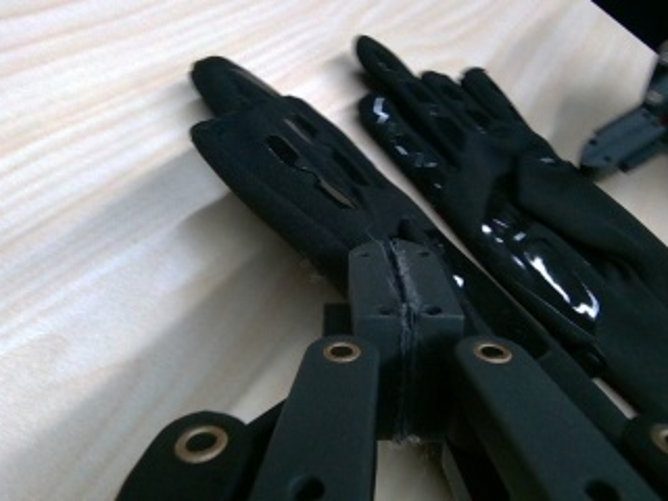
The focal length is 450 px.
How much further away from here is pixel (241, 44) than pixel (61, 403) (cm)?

8.8 centimeters.

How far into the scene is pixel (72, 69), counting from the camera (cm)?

17.4 centimeters.

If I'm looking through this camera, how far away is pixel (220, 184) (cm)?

17.2 centimeters.

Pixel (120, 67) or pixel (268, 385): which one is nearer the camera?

Pixel (268, 385).

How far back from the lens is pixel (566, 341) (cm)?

18.2 centimeters.

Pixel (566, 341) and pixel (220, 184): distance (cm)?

15.2 centimeters.

